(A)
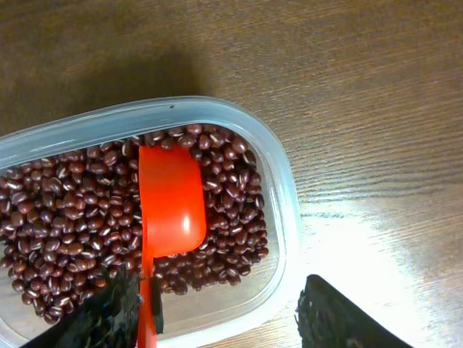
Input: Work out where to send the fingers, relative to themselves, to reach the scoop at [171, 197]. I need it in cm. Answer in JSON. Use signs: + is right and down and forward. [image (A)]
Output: {"right_cm": -2.4, "down_cm": -0.1, "forward_cm": 5.4}
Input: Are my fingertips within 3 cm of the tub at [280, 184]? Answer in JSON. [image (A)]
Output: {"result": false}
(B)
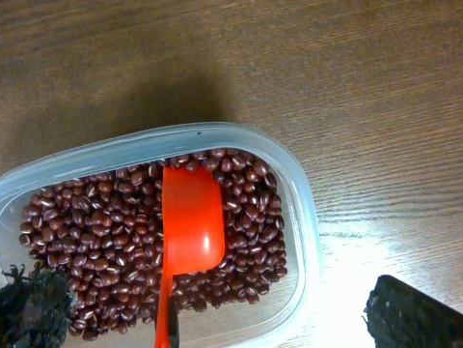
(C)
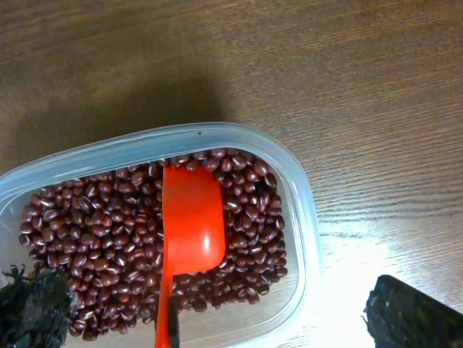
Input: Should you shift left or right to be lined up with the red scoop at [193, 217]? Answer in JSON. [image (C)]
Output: {"result": "left"}
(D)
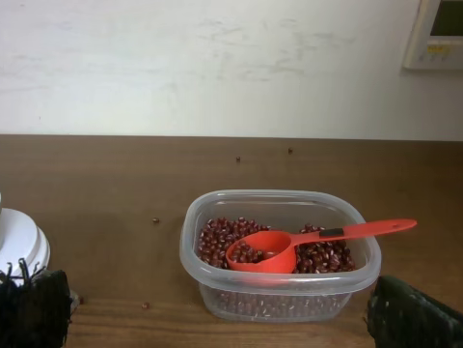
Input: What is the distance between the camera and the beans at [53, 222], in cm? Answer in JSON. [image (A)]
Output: {"result_cm": 15.4}
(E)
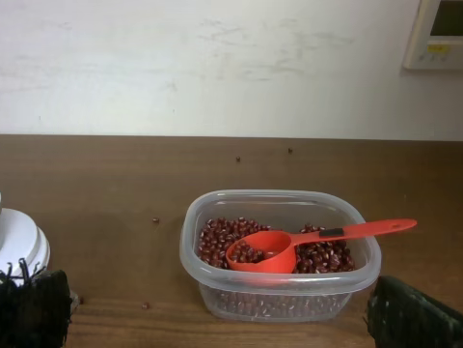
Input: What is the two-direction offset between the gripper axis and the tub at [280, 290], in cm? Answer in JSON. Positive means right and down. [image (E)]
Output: {"right_cm": 4.0, "down_cm": 9.8}
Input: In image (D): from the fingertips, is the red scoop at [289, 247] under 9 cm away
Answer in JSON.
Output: {"result": false}
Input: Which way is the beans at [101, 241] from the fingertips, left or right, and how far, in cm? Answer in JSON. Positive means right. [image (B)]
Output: {"right_cm": -6.5}
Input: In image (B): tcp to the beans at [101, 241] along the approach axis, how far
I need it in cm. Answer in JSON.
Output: {"result_cm": 6.4}
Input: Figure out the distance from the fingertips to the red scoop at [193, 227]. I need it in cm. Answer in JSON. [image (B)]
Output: {"result_cm": 5.5}
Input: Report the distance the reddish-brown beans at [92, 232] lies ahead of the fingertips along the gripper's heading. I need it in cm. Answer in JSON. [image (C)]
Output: {"result_cm": 6.3}
